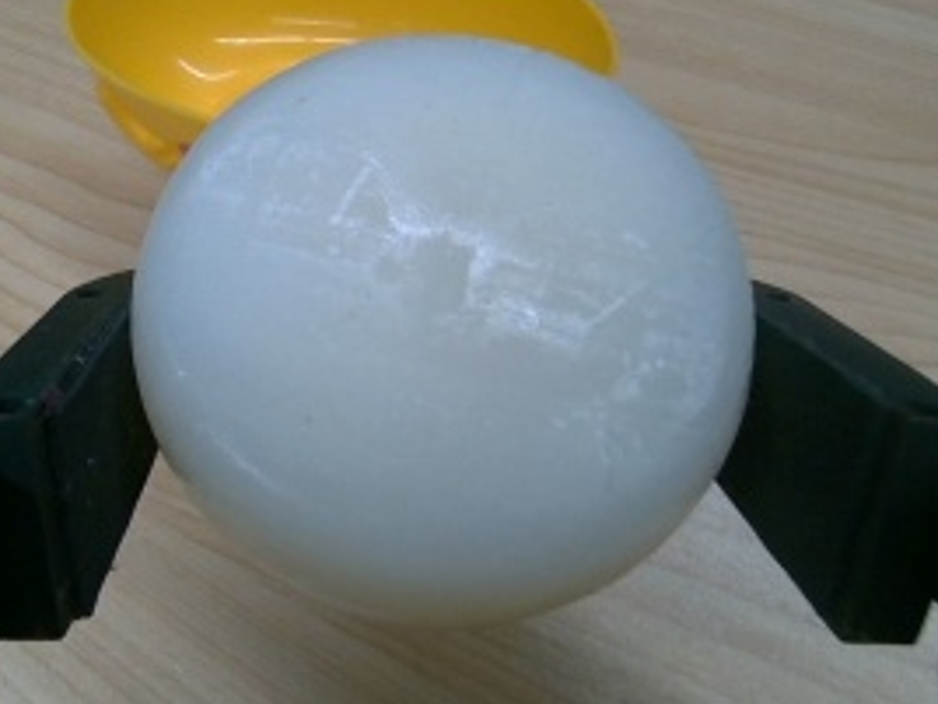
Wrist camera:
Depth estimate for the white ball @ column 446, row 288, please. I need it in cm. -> 7.0 centimeters
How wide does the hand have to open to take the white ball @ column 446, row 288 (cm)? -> 6.1 centimeters
